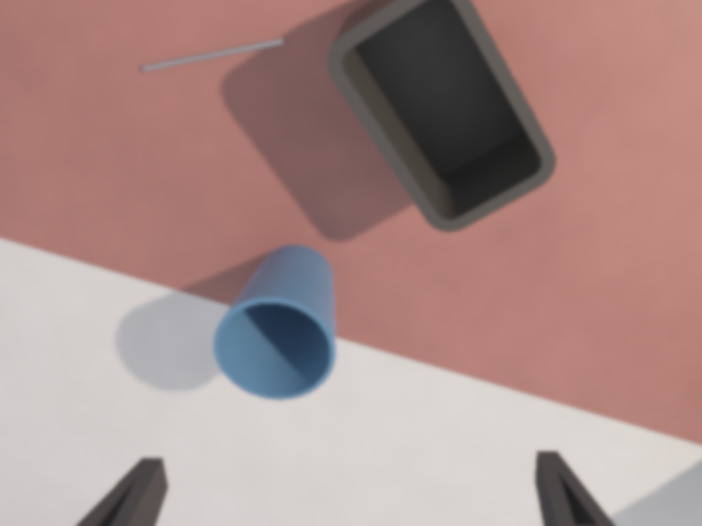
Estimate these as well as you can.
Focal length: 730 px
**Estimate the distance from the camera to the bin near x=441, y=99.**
16.5in

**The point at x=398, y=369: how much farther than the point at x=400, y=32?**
4.4in

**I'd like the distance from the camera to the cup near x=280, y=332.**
18.4in

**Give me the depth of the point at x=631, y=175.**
17.1in

